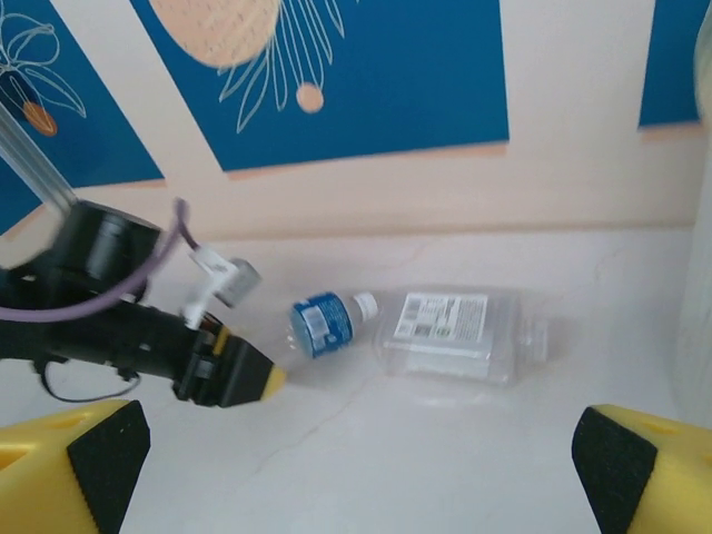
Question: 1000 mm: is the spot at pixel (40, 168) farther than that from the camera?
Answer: nope

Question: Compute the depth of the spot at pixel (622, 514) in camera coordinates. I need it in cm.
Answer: 7.9 cm

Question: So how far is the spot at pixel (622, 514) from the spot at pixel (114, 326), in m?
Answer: 0.349 m

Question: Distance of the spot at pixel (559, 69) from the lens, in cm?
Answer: 42.4 cm

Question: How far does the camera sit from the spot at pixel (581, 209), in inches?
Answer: 20.6 in

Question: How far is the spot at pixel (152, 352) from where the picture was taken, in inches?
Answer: 14.0 in

